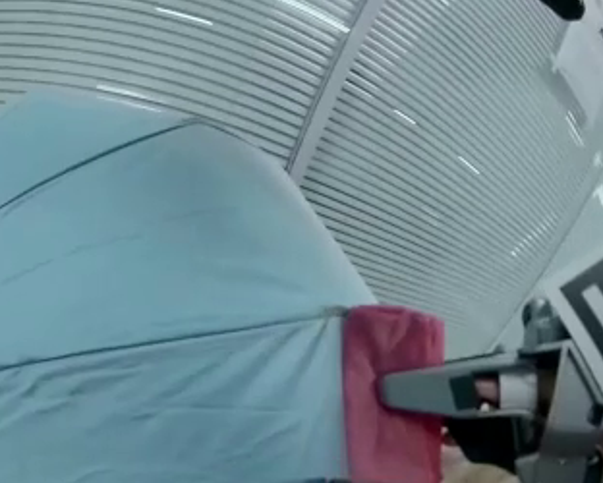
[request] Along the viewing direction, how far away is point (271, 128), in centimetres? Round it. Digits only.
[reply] 63
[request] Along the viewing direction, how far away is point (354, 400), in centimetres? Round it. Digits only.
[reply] 17
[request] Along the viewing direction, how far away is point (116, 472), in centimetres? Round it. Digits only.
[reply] 9
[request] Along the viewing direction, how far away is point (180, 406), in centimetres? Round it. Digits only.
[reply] 12
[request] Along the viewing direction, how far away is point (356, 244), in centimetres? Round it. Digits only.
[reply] 78
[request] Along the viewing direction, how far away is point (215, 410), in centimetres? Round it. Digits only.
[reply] 13
